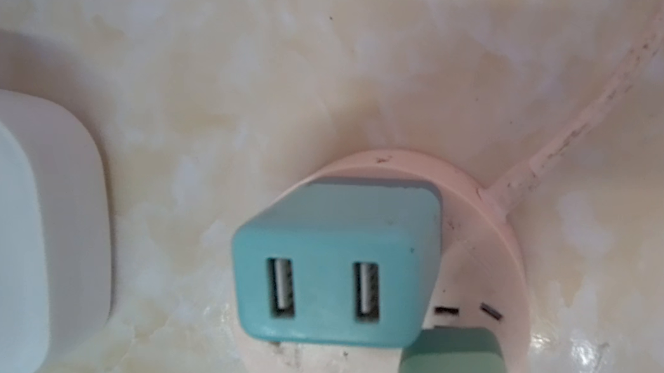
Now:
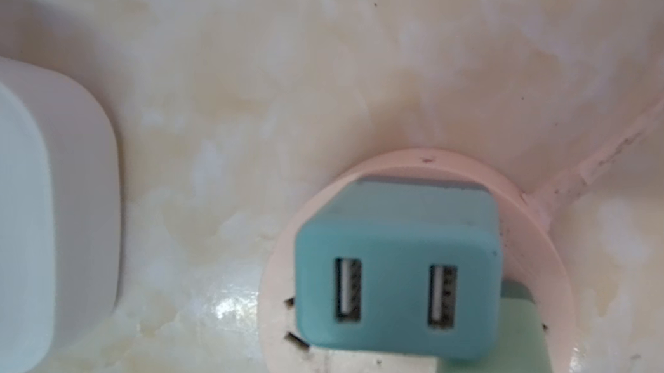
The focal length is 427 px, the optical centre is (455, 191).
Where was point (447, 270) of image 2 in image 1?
[371, 267]
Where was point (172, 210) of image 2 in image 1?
[157, 222]
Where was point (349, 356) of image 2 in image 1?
[317, 349]
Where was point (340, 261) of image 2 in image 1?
[274, 261]
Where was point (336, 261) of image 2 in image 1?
[270, 261]
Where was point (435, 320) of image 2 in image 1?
[364, 313]
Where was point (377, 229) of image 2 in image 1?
[302, 231]
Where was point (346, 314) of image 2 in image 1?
[283, 310]
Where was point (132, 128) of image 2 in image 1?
[115, 147]
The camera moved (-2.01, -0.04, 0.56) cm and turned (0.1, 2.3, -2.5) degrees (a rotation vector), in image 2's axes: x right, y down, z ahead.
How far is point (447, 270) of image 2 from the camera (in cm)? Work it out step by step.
Same point in image 1: (371, 267)
Lens distortion: small
Corrected for the turn = (371, 267) rotated by (-0.1, -2.3, 2.5) degrees = (350, 264)
Disparity in x = 350 - 447 = -97 px
Pixels from centre = 350 - 455 = -105 px
Depth = (focal length · move right - pixels from centre · move ahead) / disparity = (427 · (-2.01) - (-105) · 0.56) / (-97) = (-858.27 - (-58.8)) / (-97) = -799.47 / (-97) = 8.2 cm
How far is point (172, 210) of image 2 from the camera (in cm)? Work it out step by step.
Same point in image 1: (157, 222)
Lens distortion: small
Corrected for the turn = (157, 222) rotated by (-0.1, -2.3, 2.5) degrees = (130, 210)
Disparity in x = 130 - 172 = -42 px
Pixels from centre = 130 - 455 = -325 px
Depth = (focal length · move right - pixels from centre · move ahead) / disparity = (427 · (-2.01) - (-325) · 0.56) / (-42) = (-858.27 - (-182)) / (-42) = -676.27 / (-42) = 16.1 cm
